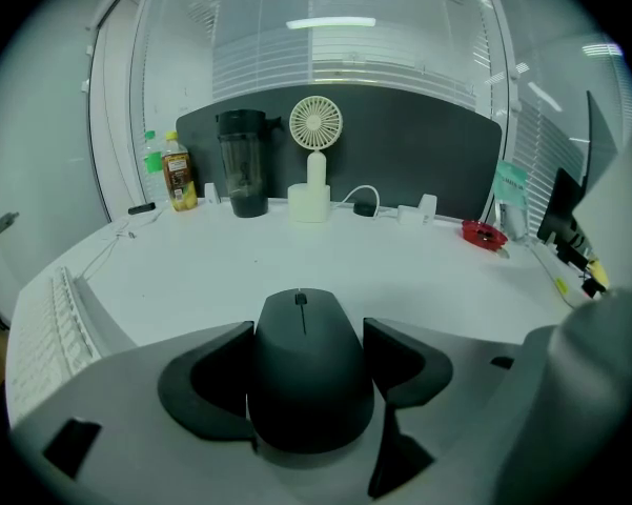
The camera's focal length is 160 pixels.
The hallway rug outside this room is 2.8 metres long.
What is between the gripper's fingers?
A black computer mouse

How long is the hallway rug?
2.8 metres

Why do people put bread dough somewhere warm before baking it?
Warmth helps the yeast make the dough rise.

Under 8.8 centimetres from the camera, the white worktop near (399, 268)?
no

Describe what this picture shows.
A wide-angle view of a white office desk shows a black mouse between dark gripper fingers, with a keyboard, bottles, a small fan and a red object around it, and a dark panel and glass walls behind.

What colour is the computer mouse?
The computer mouse is black.

